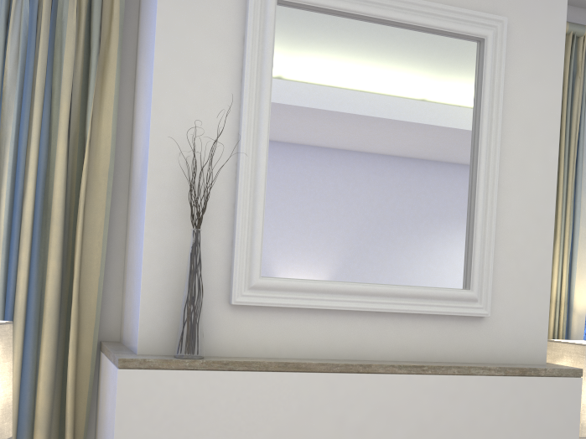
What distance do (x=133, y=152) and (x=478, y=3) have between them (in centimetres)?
117

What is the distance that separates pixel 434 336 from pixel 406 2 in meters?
1.01

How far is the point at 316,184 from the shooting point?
7.12ft

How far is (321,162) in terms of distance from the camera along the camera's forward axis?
2.18 m

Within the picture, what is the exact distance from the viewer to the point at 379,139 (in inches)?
88.5

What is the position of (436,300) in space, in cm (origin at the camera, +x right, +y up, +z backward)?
(44, -25, -226)

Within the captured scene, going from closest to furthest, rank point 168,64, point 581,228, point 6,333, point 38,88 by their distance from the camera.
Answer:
point 6,333 < point 168,64 < point 38,88 < point 581,228

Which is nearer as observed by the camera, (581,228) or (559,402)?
(559,402)

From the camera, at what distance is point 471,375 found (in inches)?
86.8

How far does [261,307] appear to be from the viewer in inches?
82.6

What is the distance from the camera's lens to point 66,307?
2.24 meters

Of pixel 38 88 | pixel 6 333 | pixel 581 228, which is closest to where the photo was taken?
pixel 6 333

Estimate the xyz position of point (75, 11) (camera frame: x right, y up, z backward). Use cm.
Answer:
(-65, 62, -227)

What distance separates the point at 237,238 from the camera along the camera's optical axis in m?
2.06

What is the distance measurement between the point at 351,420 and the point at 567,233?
1.29m

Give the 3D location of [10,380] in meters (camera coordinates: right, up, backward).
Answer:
(-0.76, -0.43, -1.94)

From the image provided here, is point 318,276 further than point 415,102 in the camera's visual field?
No

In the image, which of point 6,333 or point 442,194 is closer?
point 6,333

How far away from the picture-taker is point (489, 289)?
2323mm

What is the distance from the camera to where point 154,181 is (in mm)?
2018

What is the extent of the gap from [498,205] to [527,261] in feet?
0.69

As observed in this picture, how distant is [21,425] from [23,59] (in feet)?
3.57

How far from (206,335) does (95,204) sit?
0.57m
